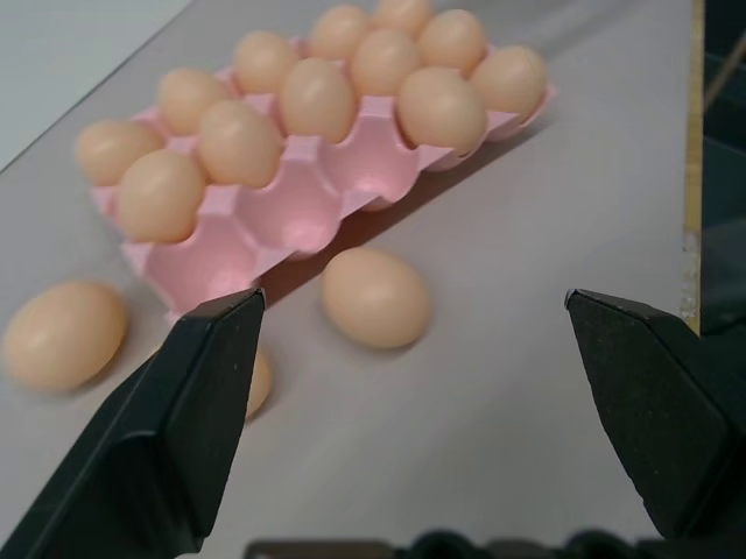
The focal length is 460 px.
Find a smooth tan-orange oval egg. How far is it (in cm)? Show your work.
Position in the image: (63, 337)
Opposite edges: (41, 294), (89, 378)
Size in the image = sqrt((89 - 41)**2 + (378 - 294)**2) = 97 px
Real size ~ 3.9 cm
Distance = focal length * real size / size in the image = 460 * 3.9 / 97 = 18.5 cm
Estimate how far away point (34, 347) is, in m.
0.17
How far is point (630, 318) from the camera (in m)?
0.08
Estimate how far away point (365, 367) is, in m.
0.19
